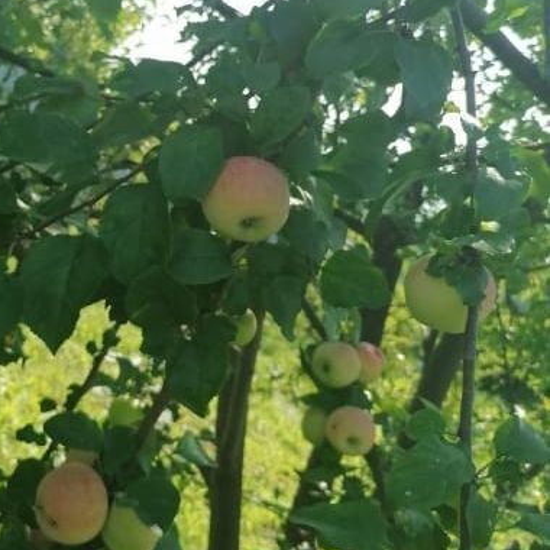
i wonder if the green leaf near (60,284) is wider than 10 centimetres nope
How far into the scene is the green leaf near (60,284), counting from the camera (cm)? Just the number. 111
